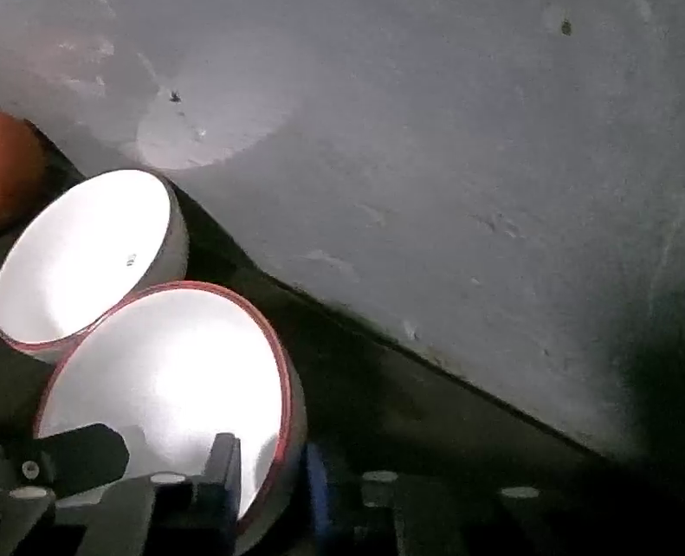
Query: I need to know which of point (466, 124) and point (308, 397) is farther from the camera.
Result: point (308, 397)
Query: Tell me if point (436, 438) is farther away than point (446, 518).
Result: yes
Query: How far from the camera would you say point (183, 423) is? Measure in centimetres.
Result: 18.2 cm
Query: Let me know whether point (36, 291) is farther from the camera than 39 cm.
Result: no
Query: Need depth of point (305, 219) from the camera. Measure in centimetres.
Result: 18.2 cm
Query: Please determine how far apart point (446, 518) and point (436, 438) are. Measure in centimetres.
Result: 10.0 cm
